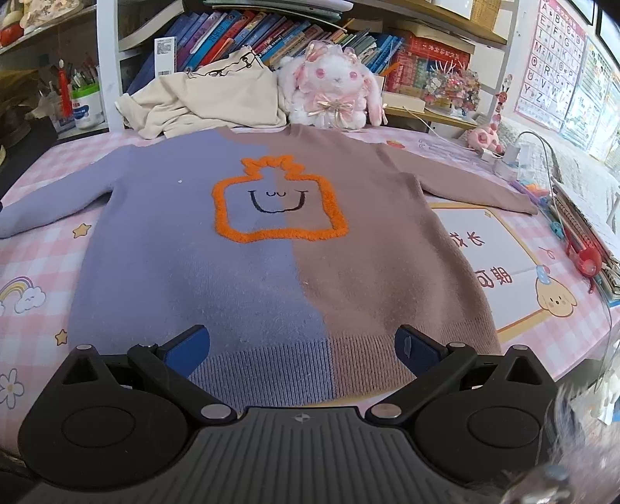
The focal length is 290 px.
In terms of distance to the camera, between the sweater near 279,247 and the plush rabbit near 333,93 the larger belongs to the plush rabbit.
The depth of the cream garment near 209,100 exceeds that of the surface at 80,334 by 29.6 centimetres.
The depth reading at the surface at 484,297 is 23.3 centimetres.
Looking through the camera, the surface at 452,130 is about 67.7 centimetres away.
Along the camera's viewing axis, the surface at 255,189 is 33.0 centimetres out.
